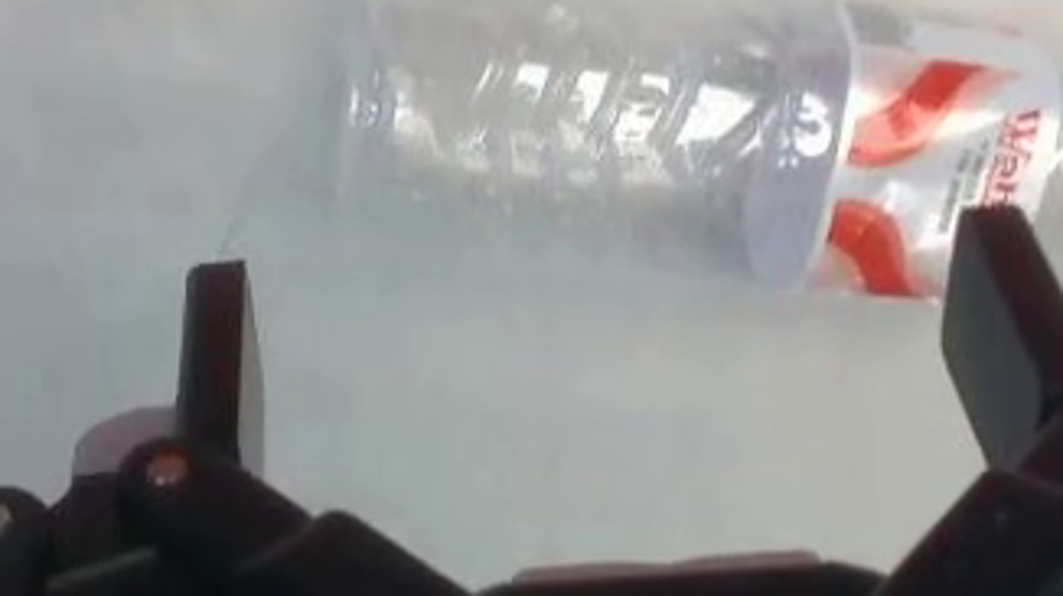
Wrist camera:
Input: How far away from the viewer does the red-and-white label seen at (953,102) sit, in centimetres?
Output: 43.6 cm
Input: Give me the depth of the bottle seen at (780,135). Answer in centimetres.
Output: 43.7 cm
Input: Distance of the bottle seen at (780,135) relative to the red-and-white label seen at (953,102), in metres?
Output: 0.038 m
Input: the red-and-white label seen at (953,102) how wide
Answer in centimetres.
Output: 4.7 cm
